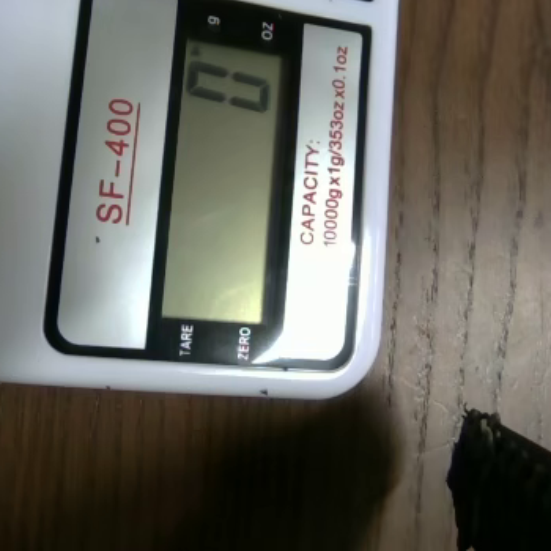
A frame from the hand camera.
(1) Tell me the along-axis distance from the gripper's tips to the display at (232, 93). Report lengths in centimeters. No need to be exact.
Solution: Roughly 3 cm ahead of the tips.
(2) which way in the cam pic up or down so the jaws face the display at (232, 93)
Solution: Up, in the image.
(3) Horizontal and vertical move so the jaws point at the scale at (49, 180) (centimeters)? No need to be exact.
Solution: I'd say 3 cm to the left and 5 cm up.
